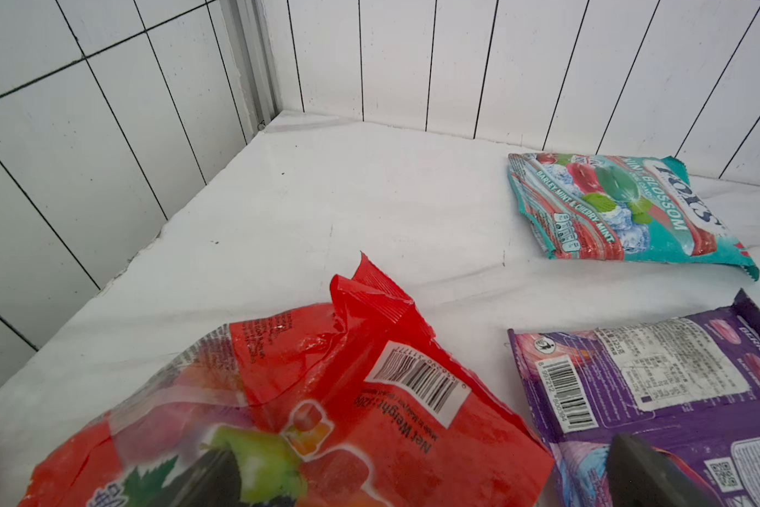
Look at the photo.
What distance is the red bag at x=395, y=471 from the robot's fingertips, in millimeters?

37 mm

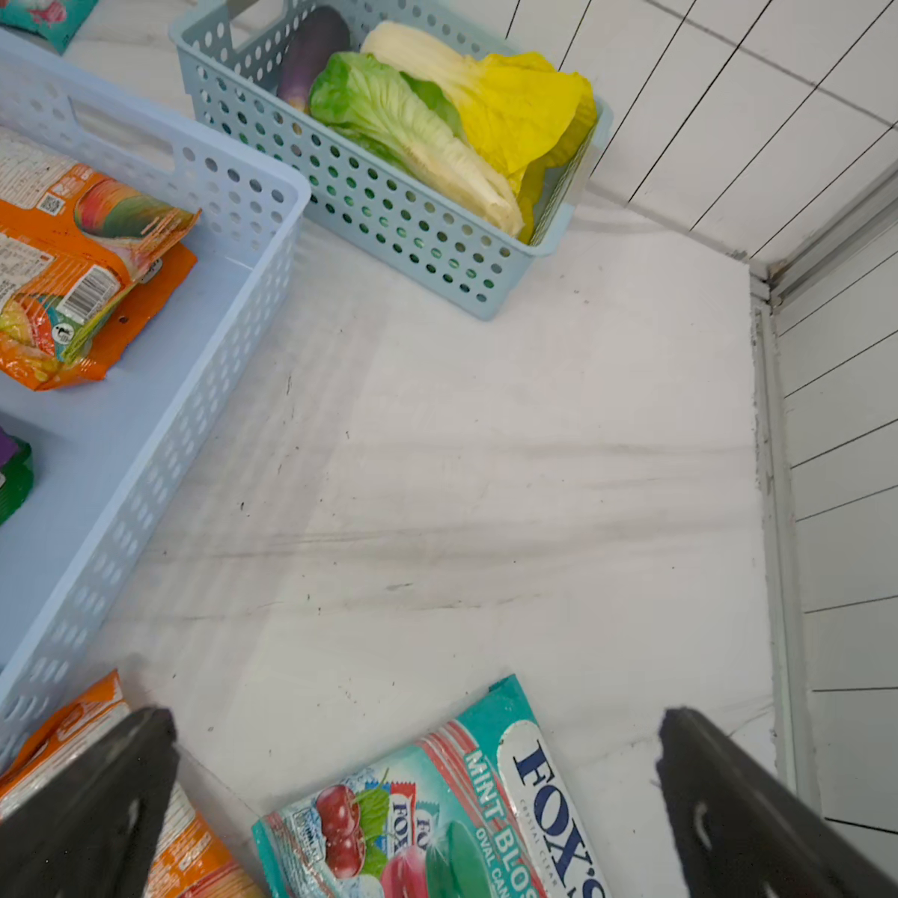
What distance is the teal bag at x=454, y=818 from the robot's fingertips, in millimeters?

204 mm

